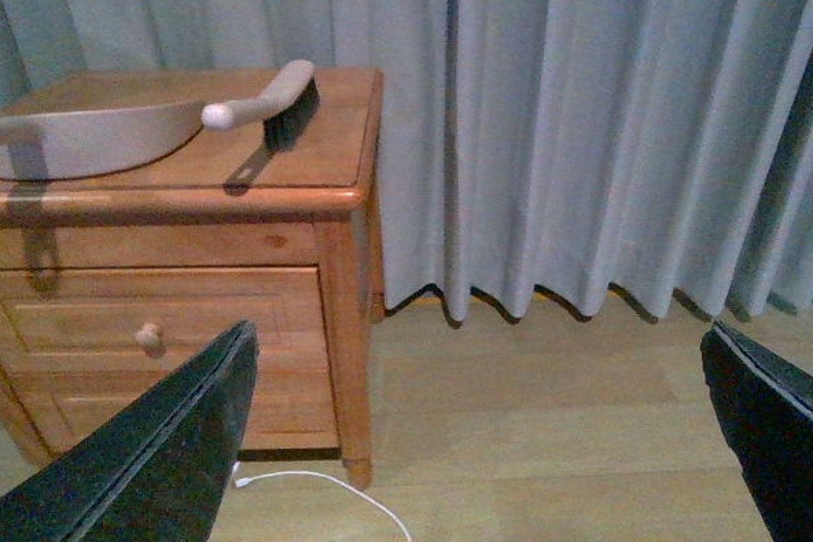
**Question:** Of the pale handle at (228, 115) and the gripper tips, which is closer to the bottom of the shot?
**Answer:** the gripper tips

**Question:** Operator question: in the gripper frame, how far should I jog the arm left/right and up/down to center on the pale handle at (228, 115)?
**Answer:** left by 17.5 centimetres / down by 8.1 centimetres

